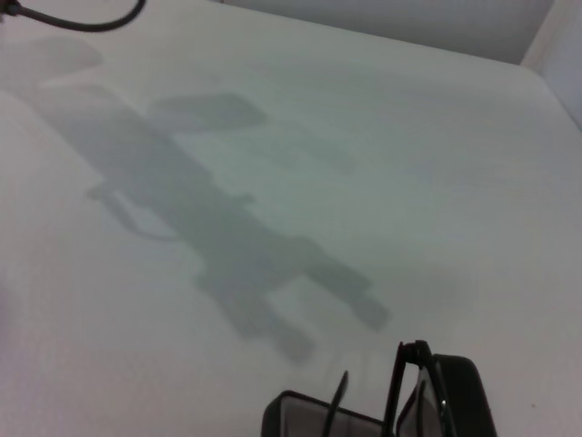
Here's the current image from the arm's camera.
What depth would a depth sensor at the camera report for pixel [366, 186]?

It's about 0.429 metres away.

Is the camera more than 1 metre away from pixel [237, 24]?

no

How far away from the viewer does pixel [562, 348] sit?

Roughly 0.363 metres.

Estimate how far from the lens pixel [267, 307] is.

Its depth is about 0.329 metres.

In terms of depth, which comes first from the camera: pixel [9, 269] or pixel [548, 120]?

Pixel [9, 269] is in front.

